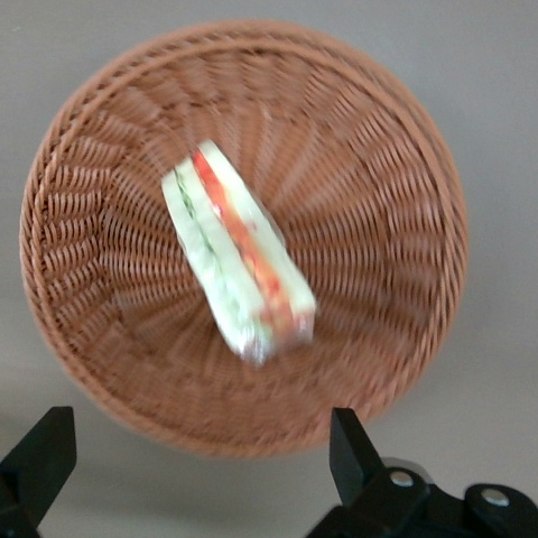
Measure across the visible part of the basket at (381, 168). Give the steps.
Physical span ≈ 28.9 cm
Edges: (46, 336), (441, 139)
Span in the image = sqrt((441 - 46)^2 + (336 - 139)^2) = 441 px
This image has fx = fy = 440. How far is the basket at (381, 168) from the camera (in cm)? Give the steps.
Distance from the camera = focal length * physical span / span in the image = 440 * 28.9 / 441 = 28.8 cm
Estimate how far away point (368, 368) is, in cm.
31.9
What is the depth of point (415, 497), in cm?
9.7
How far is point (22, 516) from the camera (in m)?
0.086
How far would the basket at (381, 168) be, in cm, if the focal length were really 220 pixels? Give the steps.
Distance from the camera = focal length * physical span / span in the image = 220 * 28.9 / 441 = 14.4 cm
